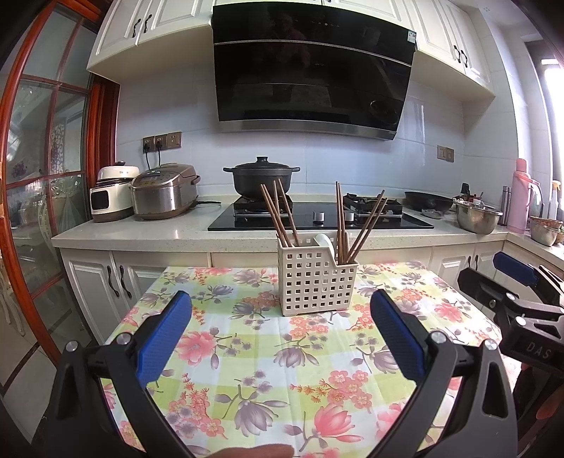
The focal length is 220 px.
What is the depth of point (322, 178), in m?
1.120
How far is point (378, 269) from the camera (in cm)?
58.6
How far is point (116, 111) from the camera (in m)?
0.901
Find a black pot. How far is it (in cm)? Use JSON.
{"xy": [249, 175], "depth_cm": 73.7}
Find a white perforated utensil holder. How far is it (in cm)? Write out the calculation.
Location: (312, 283)
Edge pixels: (278, 275), (356, 272)
Span in pixels = sqrt((356 - 278)^2 + (275 - 272)^2) = 78 px
Physical span: about 14.5 cm
Depth = focal length * physical span / span in pixels = 220 * 14.5 / 78 = 40.9 cm
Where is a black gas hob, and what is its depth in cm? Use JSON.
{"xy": [302, 224], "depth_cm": 67.7}
